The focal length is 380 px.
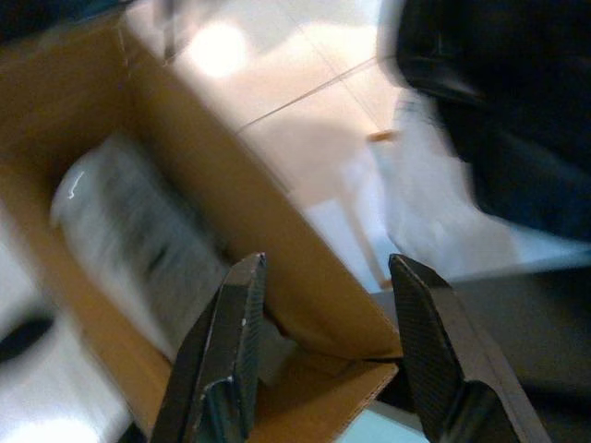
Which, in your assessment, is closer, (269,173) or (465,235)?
(269,173)

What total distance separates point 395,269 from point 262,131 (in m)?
0.78

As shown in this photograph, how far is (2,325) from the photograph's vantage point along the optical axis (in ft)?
1.97

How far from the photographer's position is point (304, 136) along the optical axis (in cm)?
88.1

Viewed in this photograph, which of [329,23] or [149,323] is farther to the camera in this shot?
[329,23]

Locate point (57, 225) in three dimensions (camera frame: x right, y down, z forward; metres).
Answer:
(-0.272, 0.009, 0.424)

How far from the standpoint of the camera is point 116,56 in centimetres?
36.7

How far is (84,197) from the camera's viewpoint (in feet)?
1.49

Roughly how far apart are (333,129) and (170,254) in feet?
1.76

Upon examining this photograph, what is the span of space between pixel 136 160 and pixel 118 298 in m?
0.19

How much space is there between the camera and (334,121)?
2.996 feet

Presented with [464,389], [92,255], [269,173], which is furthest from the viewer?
[92,255]

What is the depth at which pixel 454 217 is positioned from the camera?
1.682ft

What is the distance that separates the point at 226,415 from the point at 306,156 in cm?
81.6

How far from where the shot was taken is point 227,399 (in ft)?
0.23

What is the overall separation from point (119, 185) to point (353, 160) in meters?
0.55

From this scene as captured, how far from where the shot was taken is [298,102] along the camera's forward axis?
900 mm

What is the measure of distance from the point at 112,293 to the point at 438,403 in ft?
1.45

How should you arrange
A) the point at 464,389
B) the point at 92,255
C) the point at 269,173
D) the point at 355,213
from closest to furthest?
the point at 464,389
the point at 269,173
the point at 92,255
the point at 355,213

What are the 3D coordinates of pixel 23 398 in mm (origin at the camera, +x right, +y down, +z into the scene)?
(-424, 279, 581)

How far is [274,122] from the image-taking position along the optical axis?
86.9cm

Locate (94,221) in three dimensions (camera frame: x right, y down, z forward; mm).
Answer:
(-248, 5, 457)

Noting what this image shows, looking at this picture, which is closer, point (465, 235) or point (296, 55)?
point (465, 235)
